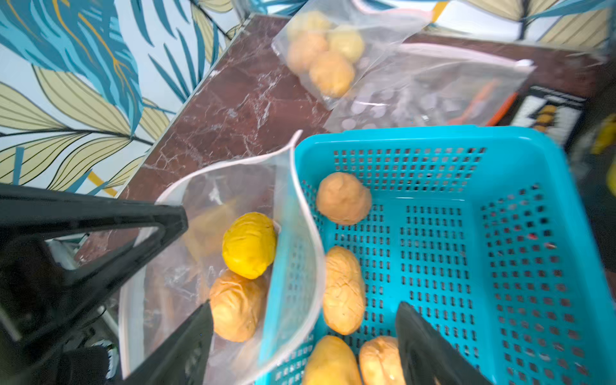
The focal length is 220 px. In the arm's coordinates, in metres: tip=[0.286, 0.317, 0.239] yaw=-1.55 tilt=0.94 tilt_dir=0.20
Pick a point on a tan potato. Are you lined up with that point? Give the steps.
Tan potato: at (343, 298)
Spot straight below the gripper: (338, 308)
Error right in the picture ~ 0.006 m
Error up in the picture ~ 0.009 m
Picture right, in the arm's axes = (cos(yaw), sin(yaw)) = (cos(-1.55), sin(-1.55)) = (0.021, -1.000)
Picture up, in the arm's axes = (-sin(yaw), cos(yaw)) = (1.000, 0.021)
Move = error right * picture right + error up * picture up = 0.006 * (0.021, -1.000) + 0.009 * (1.000, 0.021) = (0.009, -0.006) m
New position = tip + move = (0.286, 0.317) + (0.009, -0.006) = (0.295, 0.311) m
Length of the move = sqrt(0.009**2 + (-0.006)**2) = 0.011 m
Lined up (within 0.02 m)? 0.011 < 0.02, so yes
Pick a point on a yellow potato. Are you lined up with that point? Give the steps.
Yellow potato: at (343, 197)
Spot straight below the gripper: (338, 308)
Error right in the picture ~ 0.015 m
Error up in the picture ~ 0.116 m
Picture right, in the arm's axes = (cos(yaw), sin(yaw)) = (cos(-1.55), sin(-1.55)) = (0.021, -1.000)
Picture up, in the arm's axes = (-sin(yaw), cos(yaw)) = (1.000, 0.021)
Move = error right * picture right + error up * picture up = 0.015 * (0.021, -1.000) + 0.116 * (1.000, 0.021) = (0.116, -0.013) m
New position = tip + move = (0.286, 0.317) + (0.116, -0.013) = (0.402, 0.304) m
Length of the move = sqrt(0.116**2 + (-0.013)**2) = 0.117 m
Lined up (within 0.02 m)? 0.117 >= 0.02, so no
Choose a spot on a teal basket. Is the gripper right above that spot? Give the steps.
Teal basket: at (471, 242)
Spot straight below the gripper: (338, 308)
Error right in the picture ~ 0.171 m
Error up in the picture ~ 0.071 m
Picture right, in the arm's axes = (cos(yaw), sin(yaw)) = (cos(-1.55), sin(-1.55)) = (0.021, -1.000)
Picture up, in the arm's axes = (-sin(yaw), cos(yaw)) = (1.000, 0.021)
Move = error right * picture right + error up * picture up = 0.171 * (0.021, -1.000) + 0.071 * (1.000, 0.021) = (0.075, -0.170) m
New position = tip + move = (0.286, 0.317) + (0.075, -0.170) = (0.361, 0.147) m
Length of the move = sqrt(0.075**2 + (-0.170)**2) = 0.186 m
Lined up (within 0.02 m)? 0.186 >= 0.02, so no
